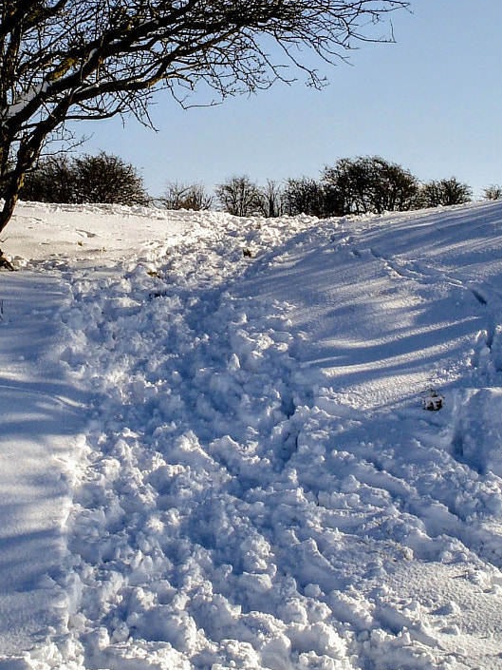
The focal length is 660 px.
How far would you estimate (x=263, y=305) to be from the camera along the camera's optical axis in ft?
21.3

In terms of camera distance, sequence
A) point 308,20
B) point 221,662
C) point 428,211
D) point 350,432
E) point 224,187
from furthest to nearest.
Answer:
point 224,187 → point 428,211 → point 308,20 → point 350,432 → point 221,662

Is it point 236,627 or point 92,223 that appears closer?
point 236,627

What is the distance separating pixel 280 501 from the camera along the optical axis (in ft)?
12.9

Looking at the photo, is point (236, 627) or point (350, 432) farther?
point (350, 432)

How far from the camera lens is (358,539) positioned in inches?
142

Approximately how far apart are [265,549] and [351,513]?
0.56 m

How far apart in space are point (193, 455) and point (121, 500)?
2.05 feet

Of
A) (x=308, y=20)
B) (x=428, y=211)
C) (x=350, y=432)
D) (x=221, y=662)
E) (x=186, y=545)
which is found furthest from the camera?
(x=428, y=211)

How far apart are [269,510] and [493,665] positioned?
1.34 m

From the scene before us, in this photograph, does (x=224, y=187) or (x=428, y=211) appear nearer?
(x=428, y=211)

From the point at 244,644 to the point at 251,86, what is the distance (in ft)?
20.6

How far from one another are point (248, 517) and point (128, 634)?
100cm

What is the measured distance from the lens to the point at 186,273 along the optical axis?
7.66m

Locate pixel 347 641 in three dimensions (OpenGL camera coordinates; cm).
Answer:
(37, -119, -297)

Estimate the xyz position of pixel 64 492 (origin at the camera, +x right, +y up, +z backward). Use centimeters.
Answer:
(-104, -82, -377)

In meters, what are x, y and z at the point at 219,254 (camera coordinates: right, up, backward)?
(-0.42, 1.09, -8.48)

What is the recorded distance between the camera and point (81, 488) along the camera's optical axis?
3850 mm

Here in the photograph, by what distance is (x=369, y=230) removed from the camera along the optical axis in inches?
338

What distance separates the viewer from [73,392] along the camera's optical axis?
16.0 ft

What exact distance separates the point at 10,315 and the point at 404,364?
3.36 metres

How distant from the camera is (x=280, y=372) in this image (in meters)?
5.29

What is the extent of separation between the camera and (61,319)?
592cm
